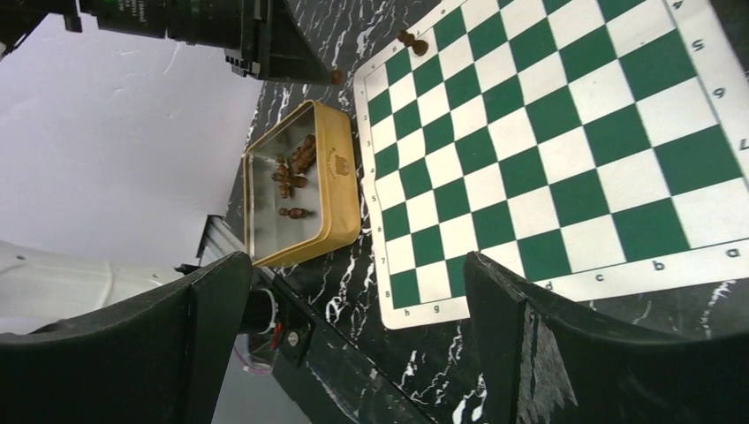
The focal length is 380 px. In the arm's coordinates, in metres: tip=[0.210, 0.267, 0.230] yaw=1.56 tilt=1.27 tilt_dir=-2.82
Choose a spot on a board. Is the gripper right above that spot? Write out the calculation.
Board: at (555, 132)
Going straight down, the gripper lands at: (560, 285)
Gap right in the picture ≈ 0.013 m
Gap up in the picture ≈ 0.123 m
Picture right, in the arm's axes = (cos(yaw), sin(yaw)) = (cos(1.56), sin(1.56)) = (0.011, 1.000)
Picture up, in the arm's axes = (-sin(yaw), cos(yaw)) = (-1.000, 0.011)
Move = gap right × picture right + gap up × picture up = 0.013 × (0.011, 1.000) + 0.123 × (-1.000, 0.011) = (-0.123, 0.014) m
Goal = tip + move = (0.210, 0.267) + (-0.123, 0.014) = (0.087, 0.281) m
Distance to move = √((-0.123)² + 0.014²) = 0.124 m
Lined up (within 0.02 m)? 0.124 ≥ 0.02, so no
